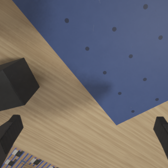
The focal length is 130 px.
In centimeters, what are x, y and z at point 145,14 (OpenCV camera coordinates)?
(5.5, -6.2, 11.5)

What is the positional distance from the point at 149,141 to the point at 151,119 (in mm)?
41

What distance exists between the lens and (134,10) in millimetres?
114

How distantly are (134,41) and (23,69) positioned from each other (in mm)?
115

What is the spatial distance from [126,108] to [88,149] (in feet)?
0.304

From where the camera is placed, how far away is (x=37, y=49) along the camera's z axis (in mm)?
142

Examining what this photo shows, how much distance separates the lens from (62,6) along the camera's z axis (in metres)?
0.120

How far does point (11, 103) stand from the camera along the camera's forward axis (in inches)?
5.11

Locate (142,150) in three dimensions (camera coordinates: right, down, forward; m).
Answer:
(0.088, 0.100, 0.197)

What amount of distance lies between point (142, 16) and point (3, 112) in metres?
0.201

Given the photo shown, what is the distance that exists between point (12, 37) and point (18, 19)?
0.020 metres

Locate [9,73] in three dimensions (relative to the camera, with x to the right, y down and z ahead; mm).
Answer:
(-65, -9, 122)

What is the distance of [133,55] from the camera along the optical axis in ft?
0.436

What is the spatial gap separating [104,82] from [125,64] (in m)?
0.030

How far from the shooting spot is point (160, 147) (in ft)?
0.626

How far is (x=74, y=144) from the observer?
20.4 cm

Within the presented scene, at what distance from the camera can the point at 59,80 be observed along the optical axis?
156 mm

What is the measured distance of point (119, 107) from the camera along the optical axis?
0.164 meters
